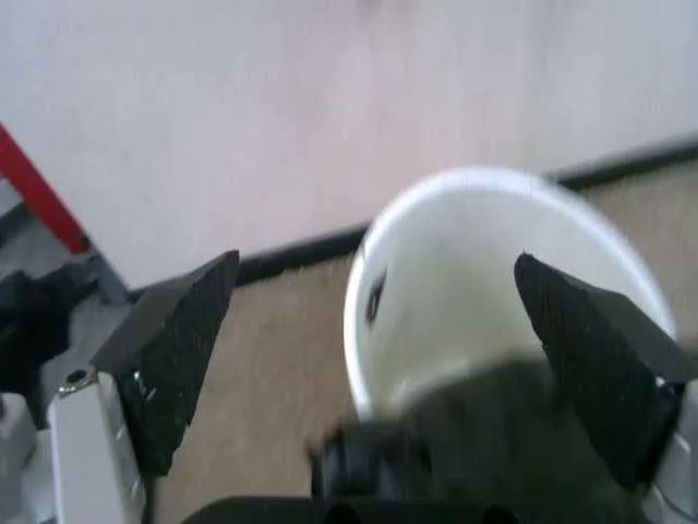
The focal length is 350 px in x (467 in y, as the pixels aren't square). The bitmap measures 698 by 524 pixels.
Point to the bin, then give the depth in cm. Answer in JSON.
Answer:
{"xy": [491, 284], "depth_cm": 41.1}

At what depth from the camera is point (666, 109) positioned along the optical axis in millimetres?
600

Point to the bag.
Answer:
[479, 436]

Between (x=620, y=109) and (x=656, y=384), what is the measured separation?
66.6cm

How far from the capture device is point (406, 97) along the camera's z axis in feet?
1.596

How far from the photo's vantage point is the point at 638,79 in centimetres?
54.5

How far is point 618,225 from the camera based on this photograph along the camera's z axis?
0.655m

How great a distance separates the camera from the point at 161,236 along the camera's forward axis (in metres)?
0.549

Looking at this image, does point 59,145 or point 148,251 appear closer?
point 59,145

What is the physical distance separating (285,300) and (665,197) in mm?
739

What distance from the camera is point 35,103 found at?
39.1cm

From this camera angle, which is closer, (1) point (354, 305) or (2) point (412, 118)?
(1) point (354, 305)

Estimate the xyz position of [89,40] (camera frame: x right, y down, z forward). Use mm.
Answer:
(-270, -175, 366)

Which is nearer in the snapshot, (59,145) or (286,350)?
(59,145)

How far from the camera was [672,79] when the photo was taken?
560mm

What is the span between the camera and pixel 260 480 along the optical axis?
490mm

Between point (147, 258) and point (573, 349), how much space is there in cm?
61.3

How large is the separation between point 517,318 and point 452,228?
0.397ft

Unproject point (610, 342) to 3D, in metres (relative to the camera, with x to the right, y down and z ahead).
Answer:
(0.062, 0.014, 0.084)
